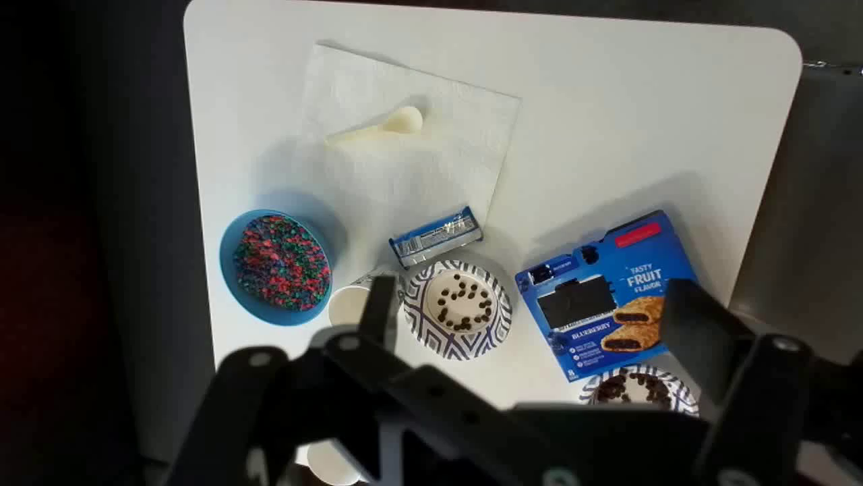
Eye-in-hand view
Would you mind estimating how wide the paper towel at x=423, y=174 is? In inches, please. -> The paper towel at x=423, y=174: about 11.1 in.
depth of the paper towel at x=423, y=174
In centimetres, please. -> I'd estimate 66.2 cm.
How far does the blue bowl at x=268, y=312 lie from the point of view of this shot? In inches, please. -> The depth is 29.7 in.
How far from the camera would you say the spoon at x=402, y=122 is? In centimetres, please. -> It's about 64.7 cm away.
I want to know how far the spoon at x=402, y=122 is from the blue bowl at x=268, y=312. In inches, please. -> Somewhere around 14.0 in.
